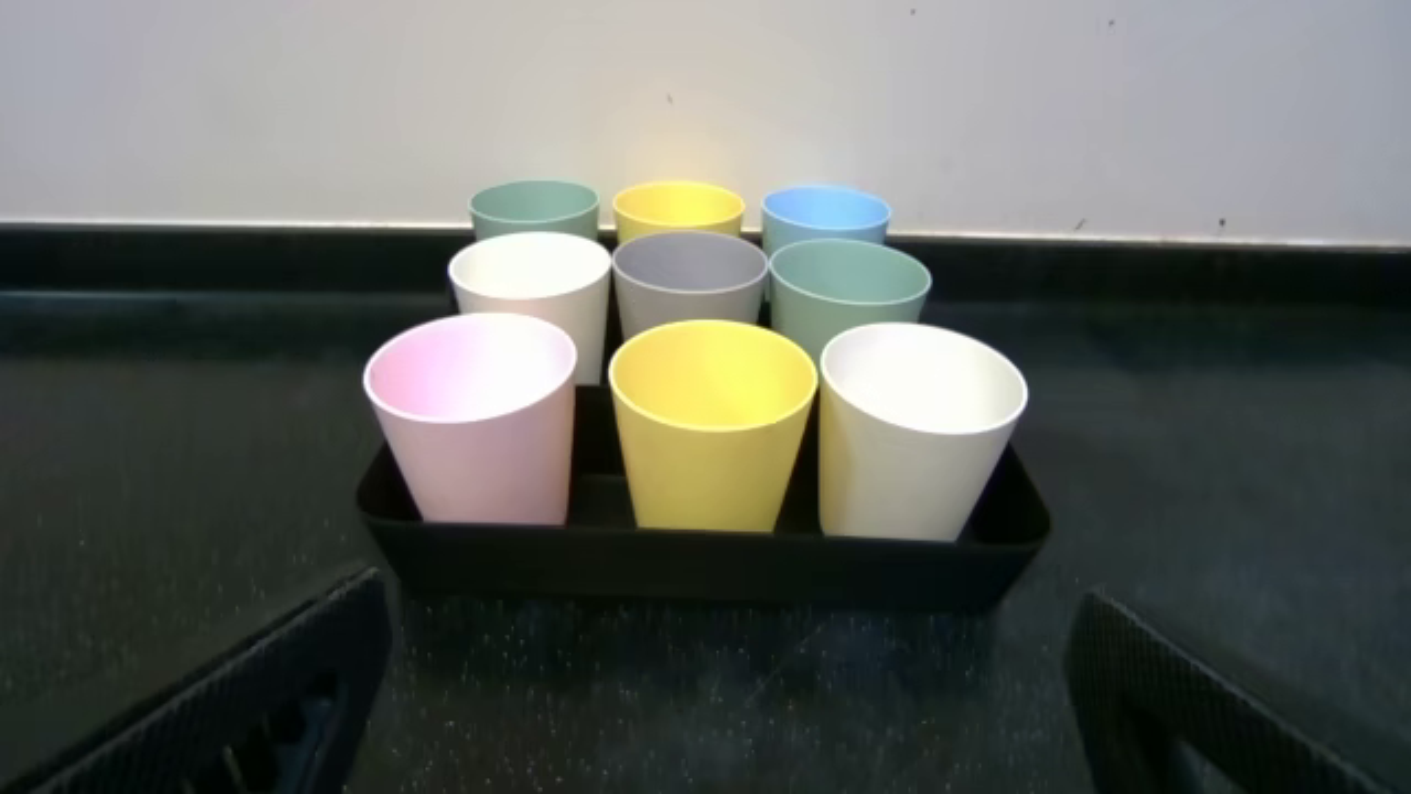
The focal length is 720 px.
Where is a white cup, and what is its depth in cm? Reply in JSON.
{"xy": [920, 431], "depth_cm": 23.4}
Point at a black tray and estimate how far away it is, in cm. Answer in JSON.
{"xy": [706, 561], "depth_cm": 26.4}
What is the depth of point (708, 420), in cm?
30.0
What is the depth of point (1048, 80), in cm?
43.9
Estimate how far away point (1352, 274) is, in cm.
50.7
